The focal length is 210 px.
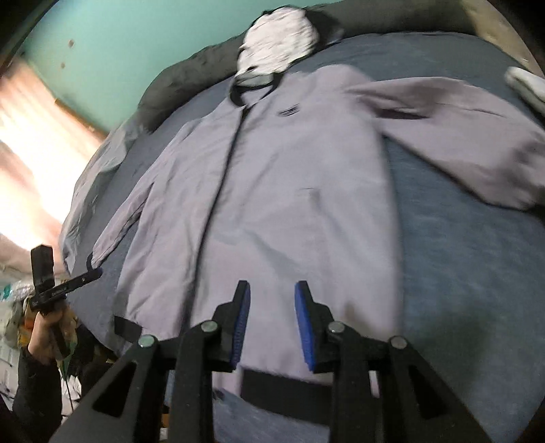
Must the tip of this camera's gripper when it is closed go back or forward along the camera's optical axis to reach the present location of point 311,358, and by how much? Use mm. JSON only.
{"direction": "back", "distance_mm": 63}

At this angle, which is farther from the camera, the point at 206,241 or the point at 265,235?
the point at 206,241

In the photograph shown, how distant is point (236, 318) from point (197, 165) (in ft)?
1.242

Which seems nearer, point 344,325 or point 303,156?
point 344,325

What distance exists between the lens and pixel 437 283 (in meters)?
0.130

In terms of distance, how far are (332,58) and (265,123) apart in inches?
14.11

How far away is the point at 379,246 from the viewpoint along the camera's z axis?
15.9 centimetres

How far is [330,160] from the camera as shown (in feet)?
0.764

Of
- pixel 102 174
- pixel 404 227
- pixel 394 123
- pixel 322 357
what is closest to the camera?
pixel 322 357

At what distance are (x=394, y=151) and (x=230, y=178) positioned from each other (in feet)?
0.778

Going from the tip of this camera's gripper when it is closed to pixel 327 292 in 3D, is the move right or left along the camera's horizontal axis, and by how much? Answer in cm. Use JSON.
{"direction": "right", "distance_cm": 4.6}

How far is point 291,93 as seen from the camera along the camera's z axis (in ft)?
1.168

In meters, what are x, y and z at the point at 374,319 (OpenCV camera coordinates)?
(0.078, 0.066, 0.134)

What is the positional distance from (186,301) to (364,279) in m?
0.212

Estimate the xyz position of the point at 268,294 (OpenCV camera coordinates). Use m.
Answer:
(-0.002, 0.060, 0.194)

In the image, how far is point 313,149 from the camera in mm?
253

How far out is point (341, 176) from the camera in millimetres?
217

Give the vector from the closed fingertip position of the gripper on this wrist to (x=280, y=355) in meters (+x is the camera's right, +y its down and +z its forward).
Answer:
(0.007, 0.072, 0.030)

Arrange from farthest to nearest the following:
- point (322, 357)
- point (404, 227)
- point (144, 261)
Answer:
point (144, 261), point (404, 227), point (322, 357)

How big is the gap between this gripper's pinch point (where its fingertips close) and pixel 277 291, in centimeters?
6.6

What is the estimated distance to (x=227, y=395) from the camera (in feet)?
0.528

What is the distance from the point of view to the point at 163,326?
24.0 centimetres

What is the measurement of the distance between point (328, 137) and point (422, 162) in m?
0.125

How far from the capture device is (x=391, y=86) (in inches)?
7.58

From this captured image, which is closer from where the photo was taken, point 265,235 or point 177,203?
point 265,235

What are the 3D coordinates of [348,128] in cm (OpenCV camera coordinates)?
(10.1, -13.5, 23.5)

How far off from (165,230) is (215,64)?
2.576 feet
